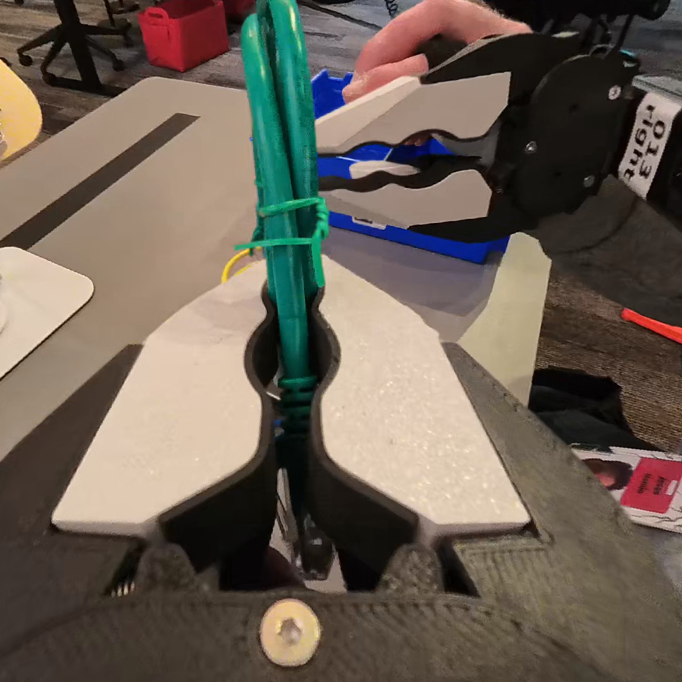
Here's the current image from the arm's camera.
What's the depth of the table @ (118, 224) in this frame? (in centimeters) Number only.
57.1
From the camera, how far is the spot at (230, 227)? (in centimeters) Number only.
57.4
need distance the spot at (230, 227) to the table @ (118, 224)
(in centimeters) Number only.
14.4
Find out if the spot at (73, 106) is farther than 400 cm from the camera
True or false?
false
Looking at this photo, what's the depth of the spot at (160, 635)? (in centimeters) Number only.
5.0
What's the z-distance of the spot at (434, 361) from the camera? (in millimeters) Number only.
93
